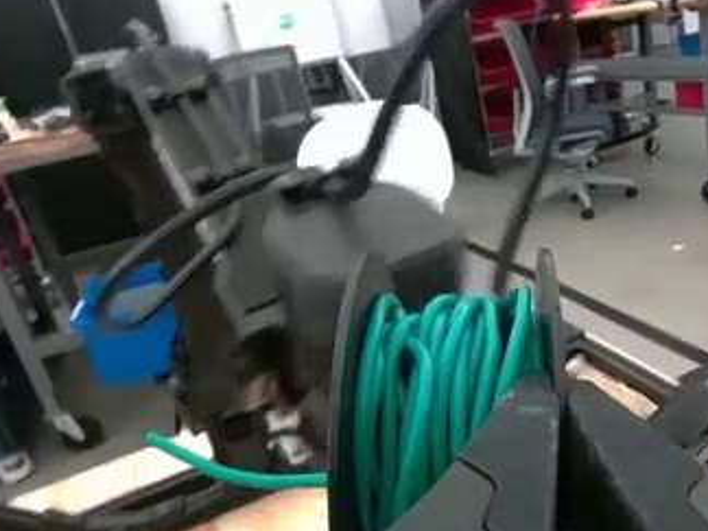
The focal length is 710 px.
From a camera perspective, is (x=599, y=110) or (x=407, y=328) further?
(x=599, y=110)

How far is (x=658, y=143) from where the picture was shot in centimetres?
448.0

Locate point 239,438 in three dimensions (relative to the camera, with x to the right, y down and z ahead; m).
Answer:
(-0.100, 0.157, 0.668)

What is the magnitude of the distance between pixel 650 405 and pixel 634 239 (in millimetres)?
2697

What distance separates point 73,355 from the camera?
10.533 ft

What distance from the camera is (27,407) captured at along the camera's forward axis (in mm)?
2847

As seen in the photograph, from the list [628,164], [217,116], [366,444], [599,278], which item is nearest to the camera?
[366,444]

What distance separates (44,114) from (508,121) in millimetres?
3040

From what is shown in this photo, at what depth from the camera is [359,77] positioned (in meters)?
4.983

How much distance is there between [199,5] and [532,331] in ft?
15.303

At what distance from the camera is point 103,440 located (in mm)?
2509

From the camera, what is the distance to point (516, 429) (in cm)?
8.1

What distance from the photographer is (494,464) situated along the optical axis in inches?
2.85

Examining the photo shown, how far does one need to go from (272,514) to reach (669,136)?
15.318 feet

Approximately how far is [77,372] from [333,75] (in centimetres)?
277.1

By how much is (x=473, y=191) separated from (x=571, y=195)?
770 millimetres

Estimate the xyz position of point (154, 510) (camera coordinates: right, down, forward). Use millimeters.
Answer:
(-177, 224, 684)

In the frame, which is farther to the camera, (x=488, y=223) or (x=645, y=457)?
(x=488, y=223)

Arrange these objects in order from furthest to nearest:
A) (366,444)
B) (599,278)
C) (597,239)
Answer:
(597,239)
(599,278)
(366,444)

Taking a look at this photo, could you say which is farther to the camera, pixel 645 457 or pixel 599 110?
pixel 599 110

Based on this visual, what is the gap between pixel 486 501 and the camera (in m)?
0.065

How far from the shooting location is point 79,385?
9.656 feet

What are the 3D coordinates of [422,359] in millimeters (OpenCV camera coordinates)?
(11, 15, 115)
